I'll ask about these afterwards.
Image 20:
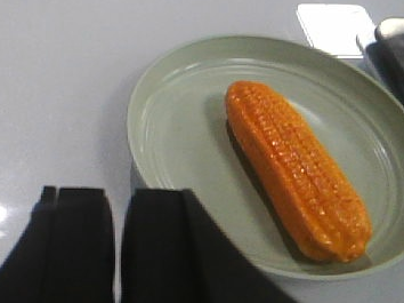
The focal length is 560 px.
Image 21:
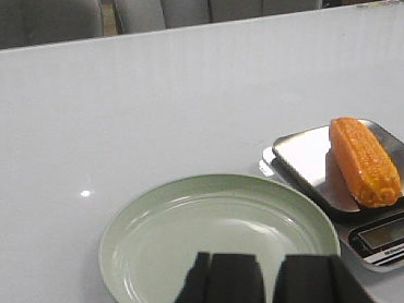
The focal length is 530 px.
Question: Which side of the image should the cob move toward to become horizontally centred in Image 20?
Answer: left

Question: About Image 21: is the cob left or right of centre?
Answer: right

